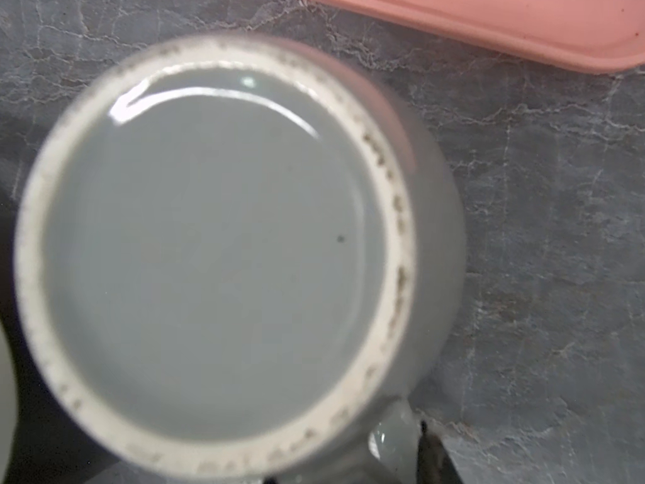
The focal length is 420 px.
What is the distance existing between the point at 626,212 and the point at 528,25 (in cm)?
6.8

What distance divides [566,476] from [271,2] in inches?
7.44

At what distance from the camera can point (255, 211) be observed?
55 millimetres

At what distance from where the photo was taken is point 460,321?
0.15m

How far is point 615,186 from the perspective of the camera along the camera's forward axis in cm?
13.7

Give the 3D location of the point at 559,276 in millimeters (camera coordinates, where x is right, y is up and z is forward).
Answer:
(82, -11, 140)

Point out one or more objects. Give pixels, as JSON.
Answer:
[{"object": "grey mug", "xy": [215, 253]}]

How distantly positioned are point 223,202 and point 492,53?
0.13 metres

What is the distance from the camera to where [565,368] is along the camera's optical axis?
14.0 centimetres

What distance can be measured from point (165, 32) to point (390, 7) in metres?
0.09

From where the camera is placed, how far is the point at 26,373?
0.10 m

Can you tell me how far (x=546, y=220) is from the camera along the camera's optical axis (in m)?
0.14

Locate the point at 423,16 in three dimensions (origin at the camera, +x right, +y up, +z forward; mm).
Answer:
(36, 74, 144)

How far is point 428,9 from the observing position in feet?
0.47

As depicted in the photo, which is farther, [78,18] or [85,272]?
[78,18]

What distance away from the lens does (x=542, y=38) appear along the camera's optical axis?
0.14 m

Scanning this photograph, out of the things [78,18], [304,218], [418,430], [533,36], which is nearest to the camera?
[304,218]

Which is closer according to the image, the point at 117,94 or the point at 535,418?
the point at 117,94
